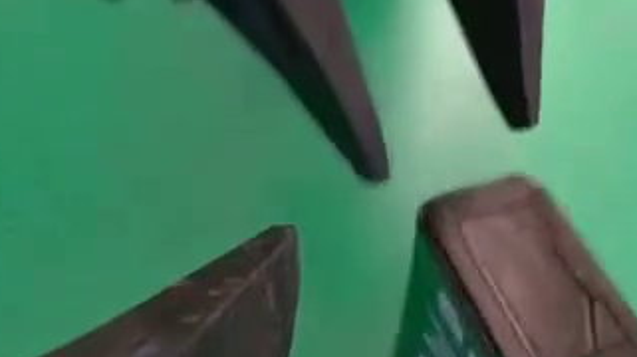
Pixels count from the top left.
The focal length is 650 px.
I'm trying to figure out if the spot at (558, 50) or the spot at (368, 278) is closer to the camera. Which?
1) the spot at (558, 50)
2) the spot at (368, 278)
2

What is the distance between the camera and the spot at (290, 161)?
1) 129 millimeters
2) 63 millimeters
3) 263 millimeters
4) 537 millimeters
3

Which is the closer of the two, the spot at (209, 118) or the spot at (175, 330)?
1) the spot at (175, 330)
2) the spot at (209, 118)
1

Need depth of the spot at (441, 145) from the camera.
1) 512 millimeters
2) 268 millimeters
2

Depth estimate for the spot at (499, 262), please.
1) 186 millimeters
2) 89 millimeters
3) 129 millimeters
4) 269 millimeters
3

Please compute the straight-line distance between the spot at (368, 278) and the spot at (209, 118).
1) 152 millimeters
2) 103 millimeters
2

